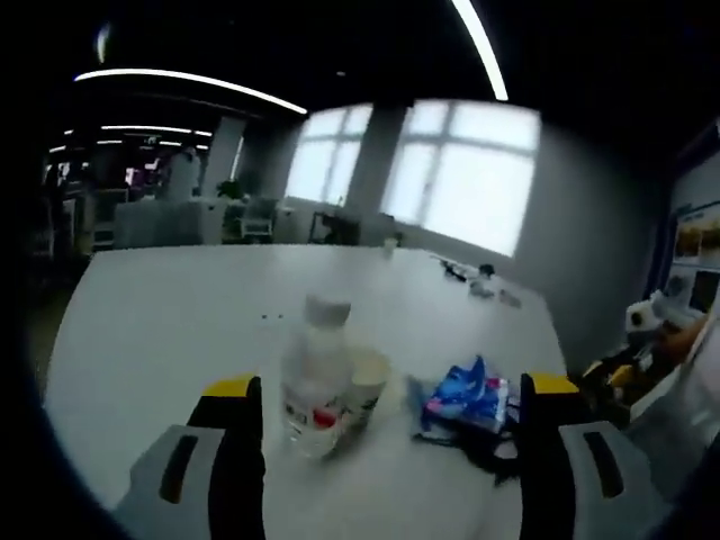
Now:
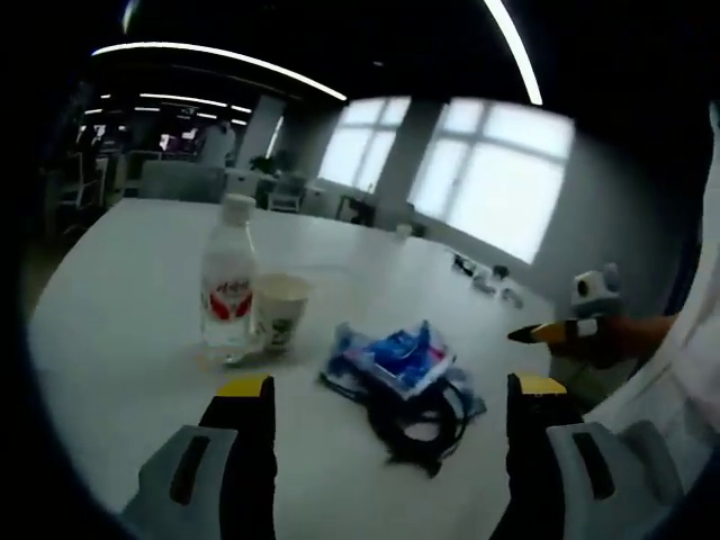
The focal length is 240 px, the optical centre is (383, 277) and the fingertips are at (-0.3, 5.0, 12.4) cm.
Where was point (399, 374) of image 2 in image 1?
[481, 414]
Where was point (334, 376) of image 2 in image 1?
[427, 431]
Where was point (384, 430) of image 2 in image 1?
[483, 463]
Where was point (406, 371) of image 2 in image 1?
[481, 406]
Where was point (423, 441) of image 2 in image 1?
[514, 458]
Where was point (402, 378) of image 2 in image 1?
[482, 414]
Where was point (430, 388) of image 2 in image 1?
[506, 416]
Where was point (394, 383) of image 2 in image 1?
[483, 423]
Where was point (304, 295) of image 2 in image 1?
[388, 373]
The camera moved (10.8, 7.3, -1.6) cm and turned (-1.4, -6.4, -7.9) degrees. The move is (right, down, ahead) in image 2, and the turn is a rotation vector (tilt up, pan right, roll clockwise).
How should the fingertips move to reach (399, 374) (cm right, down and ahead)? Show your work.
Same point in image 1: (481, 414)
Lens distortion: too large to triangulate
Depth ≈ 25.0 cm
Right of the camera ≈ 1.8 cm
Down from the camera ≈ 10.8 cm
From the fingertips = (right, down, depth) - fingertips = (1.8, 10.8, 25.0) - (-0.3, 5.0, 12.4) = (2.1, 5.8, 12.6) cm
Between the fingers? no
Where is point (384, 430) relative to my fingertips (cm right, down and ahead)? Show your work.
Same point in image 1: (483, 463)
Lens distortion: too large to triangulate
Depth ≈ 21.1 cm
Right of the camera ≈ 0.1 cm
Down from the camera ≈ 15.8 cm
From the fingertips = (right, down, depth) - fingertips = (0.1, 15.8, 21.1) - (-0.3, 5.0, 12.4) = (0.4, 10.8, 8.7) cm
Between the fingers? no
